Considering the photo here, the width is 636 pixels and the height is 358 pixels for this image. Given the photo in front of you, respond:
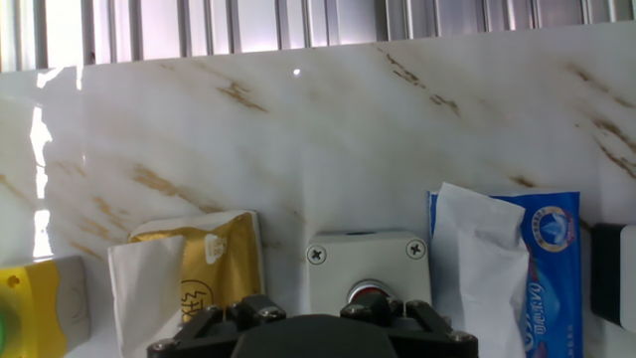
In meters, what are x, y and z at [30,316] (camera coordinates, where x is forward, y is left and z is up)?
(0.291, 0.188, -0.092)

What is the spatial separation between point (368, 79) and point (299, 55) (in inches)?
2.31

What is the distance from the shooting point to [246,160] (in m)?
0.360

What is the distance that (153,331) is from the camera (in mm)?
277

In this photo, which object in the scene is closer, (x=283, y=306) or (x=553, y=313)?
(x=553, y=313)

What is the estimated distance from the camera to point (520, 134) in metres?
0.355

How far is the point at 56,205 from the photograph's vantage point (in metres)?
0.362

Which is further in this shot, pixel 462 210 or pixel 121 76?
pixel 121 76

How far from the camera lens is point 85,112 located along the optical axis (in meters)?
0.365

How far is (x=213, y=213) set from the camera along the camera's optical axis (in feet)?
1.142

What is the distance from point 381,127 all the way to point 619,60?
19.5 cm

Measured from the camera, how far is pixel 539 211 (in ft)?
0.996

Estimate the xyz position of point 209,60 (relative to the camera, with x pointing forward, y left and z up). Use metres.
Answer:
(0.364, 0.091, 0.093)

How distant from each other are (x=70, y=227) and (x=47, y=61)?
138 mm

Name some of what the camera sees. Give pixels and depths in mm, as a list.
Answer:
- crinkled gold foil packet [189,273]: 289 mm
- blue tissue pack [507,273]: 285 mm

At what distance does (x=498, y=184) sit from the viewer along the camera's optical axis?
353 mm

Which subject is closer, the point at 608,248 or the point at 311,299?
the point at 311,299

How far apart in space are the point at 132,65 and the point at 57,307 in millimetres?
192
